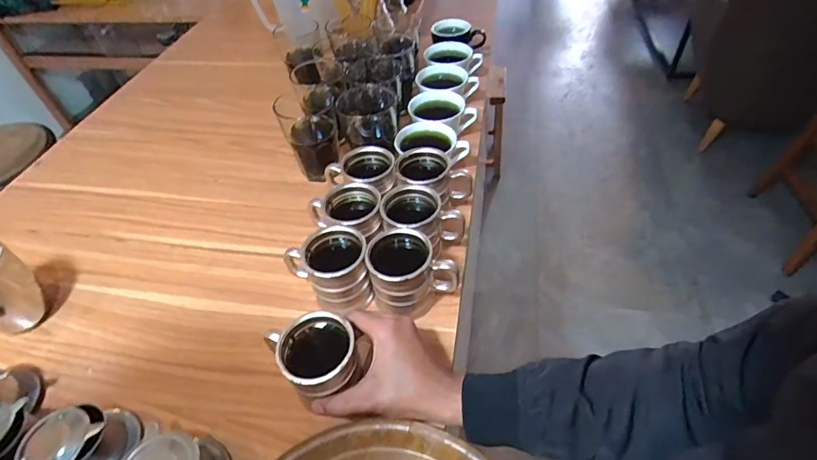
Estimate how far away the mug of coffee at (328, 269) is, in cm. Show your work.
Edges: (287, 268), (367, 268)
True span ≈ 9.7 cm
Span in pixels = 367 - 287 = 80 px
Focal length ≈ 440 px
Distance from the camera = focal length × true span / span in pixels = 440 × 9.7 / 80 = 53.4 cm
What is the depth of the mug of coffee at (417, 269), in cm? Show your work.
Edges: (368, 272), (459, 272)
True span ≈ 10.8 cm
Span in pixels = 459 - 368 = 91 px
Distance from the camera = focal length × true span / span in pixels = 440 × 10.8 / 91 = 52.2 cm
